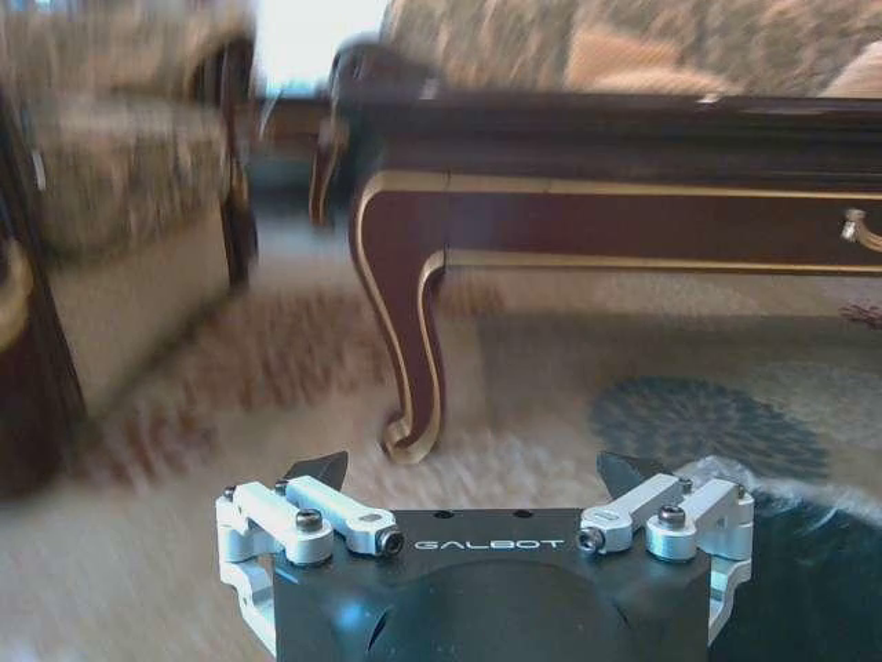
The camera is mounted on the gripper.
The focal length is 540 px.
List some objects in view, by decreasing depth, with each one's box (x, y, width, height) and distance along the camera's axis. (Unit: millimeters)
1. beige patterned sofa: [383, 0, 499, 95]; 2184 mm
2. orange cushion: [565, 29, 113, 62]; 2173 mm
3. beige patterned sofa: [0, 1, 254, 413]; 805 mm
4. dark wooden coffee table: [334, 87, 548, 375]; 645 mm

